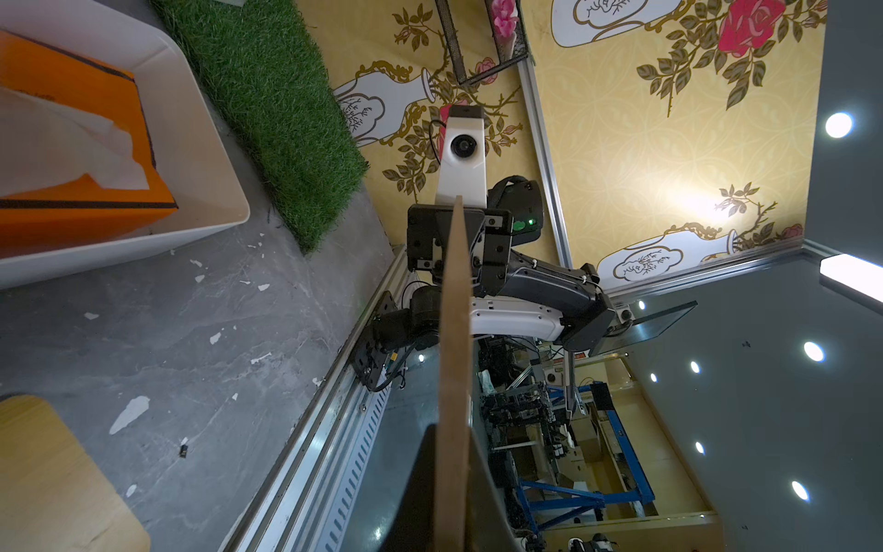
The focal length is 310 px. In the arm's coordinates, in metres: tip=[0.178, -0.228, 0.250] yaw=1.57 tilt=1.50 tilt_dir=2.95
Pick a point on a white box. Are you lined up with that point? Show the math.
White box: pixel (78, 25)
Spot straight below the gripper: left of the image
Gap right in the image ≈ -0.156 m, ignoring height (the point only appears right of the landing spot because of the viewpoint)
Gap up in the image ≈ 0.172 m
Image right, in the arm's axes = (cos(yaw), sin(yaw)) = (cos(1.57), sin(1.57)) = (0.001, 1.000)
Image up, in the arm's axes = (-sin(yaw), cos(yaw)) = (-1.000, 0.001)
Move = gap right · image right + gap up · image up = -0.156 · (0.001, 1.000) + 0.172 · (-1.000, 0.001) = (-0.172, -0.156) m
Goal = tip + move = (0.178, -0.228) + (-0.172, -0.156) = (0.006, -0.384) m
Distance to move = √((-0.172)² + (-0.156)²) = 0.232 m
Lined up (within 0.02 m)? 0.232 ≥ 0.02, so no
